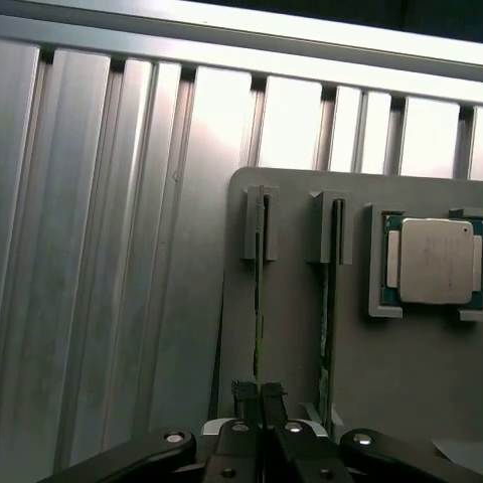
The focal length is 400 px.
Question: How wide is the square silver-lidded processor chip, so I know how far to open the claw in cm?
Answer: 3.8 centimetres

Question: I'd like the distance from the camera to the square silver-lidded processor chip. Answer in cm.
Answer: 19.9 centimetres

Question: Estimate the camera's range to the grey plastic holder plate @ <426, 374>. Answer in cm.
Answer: 21.0 centimetres

